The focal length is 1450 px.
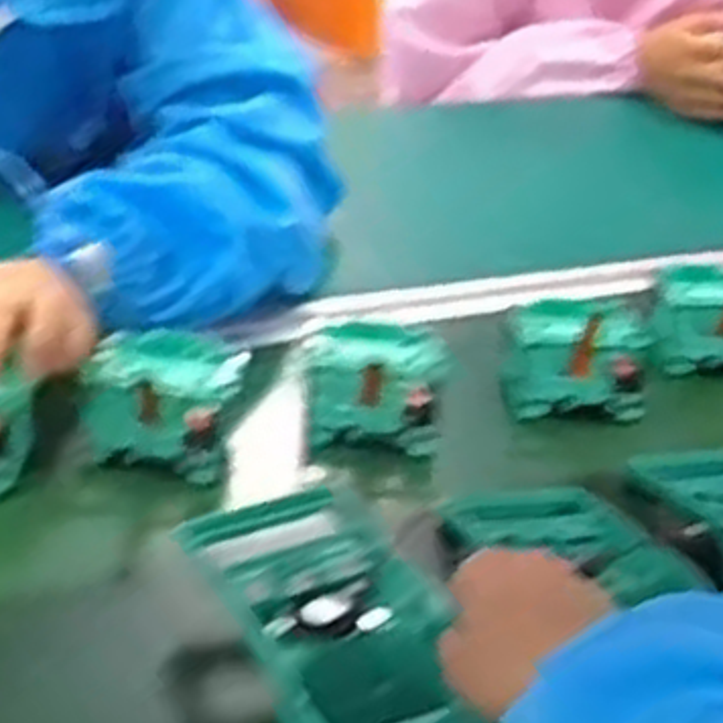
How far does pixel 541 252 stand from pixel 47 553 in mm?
708

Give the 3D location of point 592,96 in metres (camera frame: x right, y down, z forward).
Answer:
(0.197, -0.223, 1.273)

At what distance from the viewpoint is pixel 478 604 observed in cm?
54.4

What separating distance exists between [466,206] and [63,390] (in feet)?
2.070

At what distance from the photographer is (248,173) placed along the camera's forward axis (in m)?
0.908

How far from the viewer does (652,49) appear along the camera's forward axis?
1262 millimetres

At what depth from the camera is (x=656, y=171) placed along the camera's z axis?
1.271 meters

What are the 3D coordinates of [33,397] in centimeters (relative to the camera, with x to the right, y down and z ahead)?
(-15.9, 1.8, 71.6)

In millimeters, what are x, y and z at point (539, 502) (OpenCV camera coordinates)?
(91, 72, 738)

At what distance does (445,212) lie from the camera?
1.305 m

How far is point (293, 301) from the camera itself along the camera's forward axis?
2.944ft

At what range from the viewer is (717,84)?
1.239 m

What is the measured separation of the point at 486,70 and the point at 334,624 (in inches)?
31.47

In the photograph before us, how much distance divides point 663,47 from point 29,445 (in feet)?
2.438

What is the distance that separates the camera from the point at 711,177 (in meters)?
1.263

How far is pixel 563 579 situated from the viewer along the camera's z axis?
537mm

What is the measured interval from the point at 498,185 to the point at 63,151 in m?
0.440

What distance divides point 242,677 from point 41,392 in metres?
0.200
